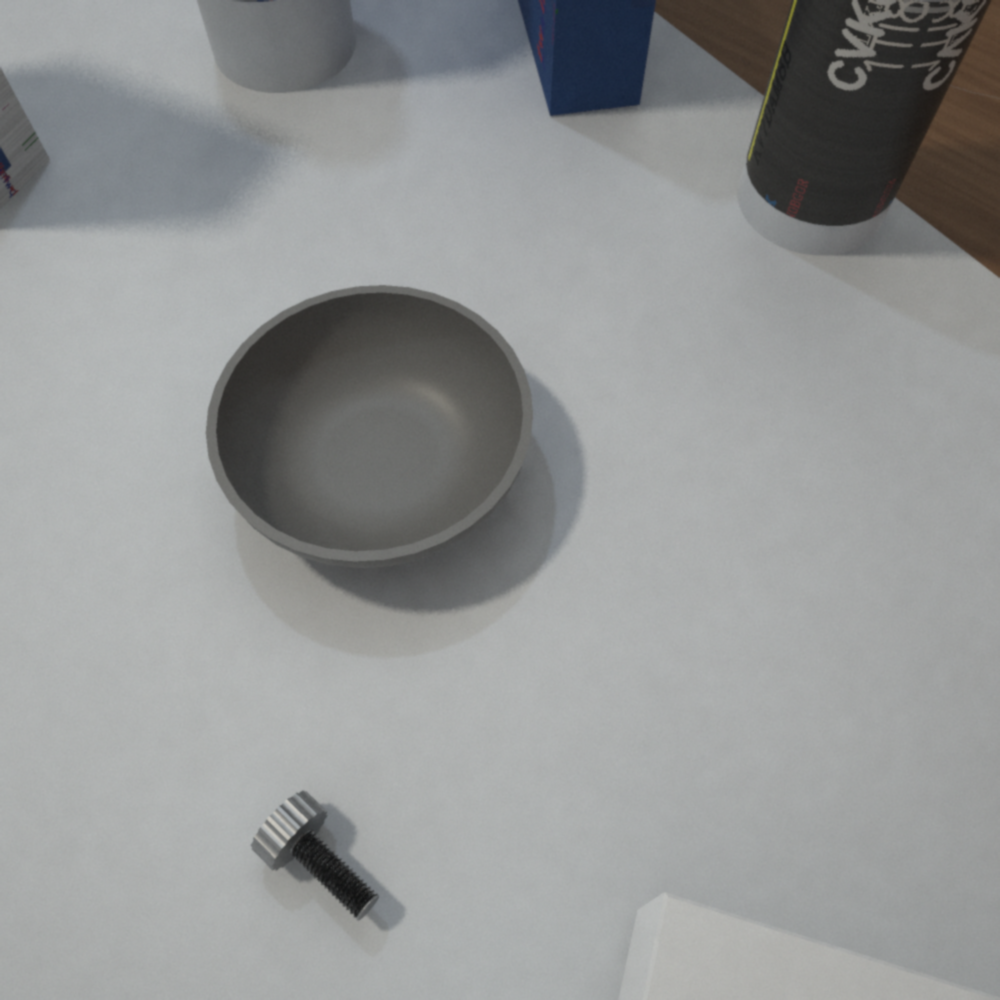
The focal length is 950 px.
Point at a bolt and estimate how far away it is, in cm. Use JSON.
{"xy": [315, 856], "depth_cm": 23.9}
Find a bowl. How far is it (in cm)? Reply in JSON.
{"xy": [370, 425], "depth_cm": 30.9}
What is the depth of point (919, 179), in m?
0.368
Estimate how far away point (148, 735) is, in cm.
26.6
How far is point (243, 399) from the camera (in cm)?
29.4
